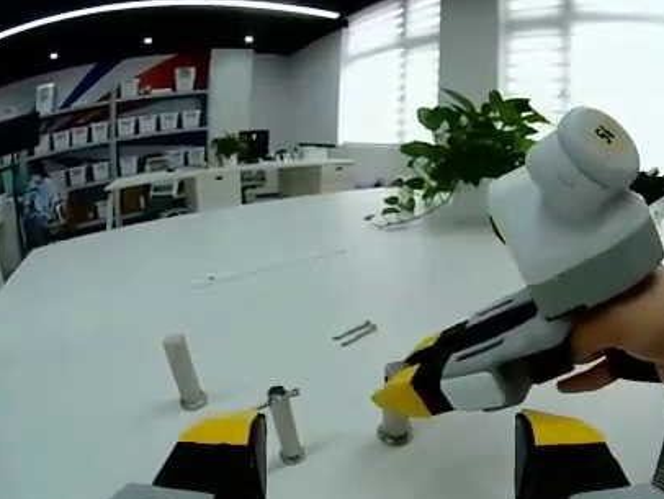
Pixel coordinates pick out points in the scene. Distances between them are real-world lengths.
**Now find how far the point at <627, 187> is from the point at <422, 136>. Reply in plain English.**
The distance of the point at <422, 136> from the point at <627, 187> is about 355.9 cm.

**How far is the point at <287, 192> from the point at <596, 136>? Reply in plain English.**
A string stretched from the point at <287, 192> to the point at <596, 136> would measure 428.8 cm.

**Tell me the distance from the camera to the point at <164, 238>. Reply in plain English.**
Along the camera's viewing axis, the point at <164, 238> is 78.5 cm out.

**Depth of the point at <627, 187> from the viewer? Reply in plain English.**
The camera's distance to the point at <627, 187> comes out to 9.2 cm.

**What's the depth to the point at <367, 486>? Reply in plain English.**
The scene depth at the point at <367, 486> is 18.7 cm.

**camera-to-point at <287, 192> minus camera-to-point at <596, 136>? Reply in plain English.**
Depth-wise, the point at <287, 192> exceeds the point at <596, 136> by 418.3 cm.

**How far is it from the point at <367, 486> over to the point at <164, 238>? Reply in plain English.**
In the real scene, the point at <367, 486> and the point at <164, 238> are separated by 76.3 cm, point to point.

